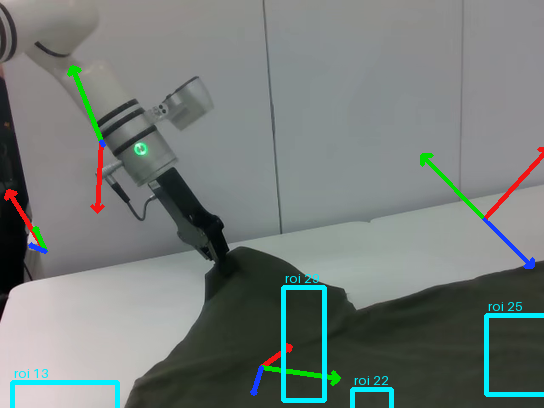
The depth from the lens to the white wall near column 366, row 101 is 37 inches.
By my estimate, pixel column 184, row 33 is 32 inches from the camera.
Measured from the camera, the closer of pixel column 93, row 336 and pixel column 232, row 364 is pixel column 232, row 364.
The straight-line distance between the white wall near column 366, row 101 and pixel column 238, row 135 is 10 inches.
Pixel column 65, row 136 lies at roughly 31 inches from the camera.
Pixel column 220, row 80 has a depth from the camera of 33 inches.
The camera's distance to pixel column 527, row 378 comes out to 18 inches.
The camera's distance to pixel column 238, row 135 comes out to 35 inches.
